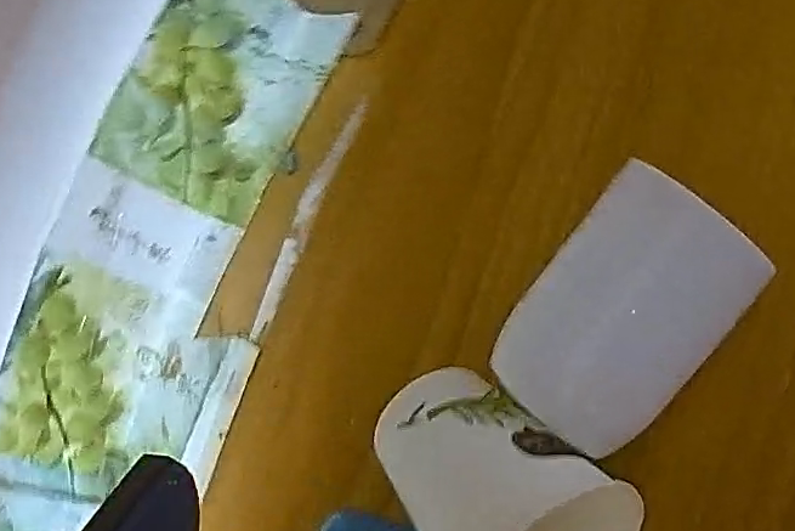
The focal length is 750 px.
Can u tell how long the plain white cup at (657, 276) is
(Unit: inches) Roughly is fine. Tell me briefly.
Answer: About 3 in, I think.
Verify: width of the plain white cup at (657, 276) > 4 in? (yes/no)
Answer: No.
